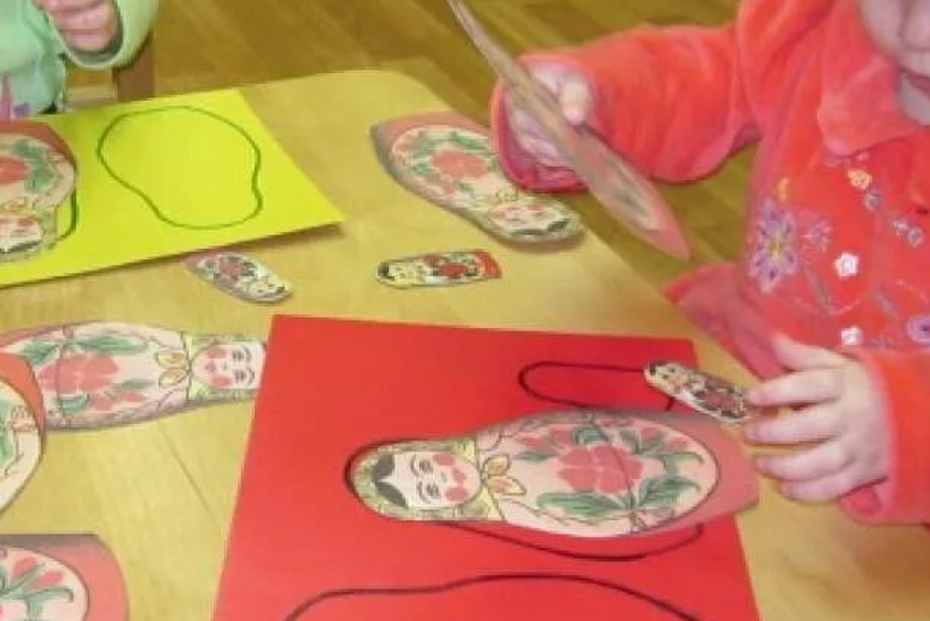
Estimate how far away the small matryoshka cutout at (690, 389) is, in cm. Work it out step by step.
Opposite edges: (642, 371), (750, 410)
True size ≈ 5.2 cm
Size in pixels = sqrt((750 - 642)^2 + (410 - 371)^2) = 115 px
Focal length ≈ 1520 px
Distance from the camera = focal length * true size / size in pixels = 1520 * 5.2 / 115 = 68.7 cm
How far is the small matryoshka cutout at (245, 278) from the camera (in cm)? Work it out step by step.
Opposite edges: (194, 256), (289, 299)
True size ≈ 5.3 cm
Size in pixels = sqrt((289 - 194)^2 + (299 - 256)^2) = 104 px
Distance from the camera = focal length * true size / size in pixels = 1520 * 5.3 / 104 = 77.5 cm
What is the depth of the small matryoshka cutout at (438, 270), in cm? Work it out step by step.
Opposite edges: (377, 275), (499, 264)
True size ≈ 6.3 cm
Size in pixels = sqrt((499 - 377)^2 + (275 - 264)^2) = 122 px
Distance from the camera = focal length * true size / size in pixels = 1520 * 6.3 / 122 = 78.5 cm
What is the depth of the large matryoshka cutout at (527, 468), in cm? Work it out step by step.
Opposite edges: (345, 475), (756, 475)
True size ≈ 17.2 cm
Size in pixels = 756 - 345 = 411 px
Distance from the camera = focal length * true size / size in pixels = 1520 * 17.2 / 411 = 63.6 cm
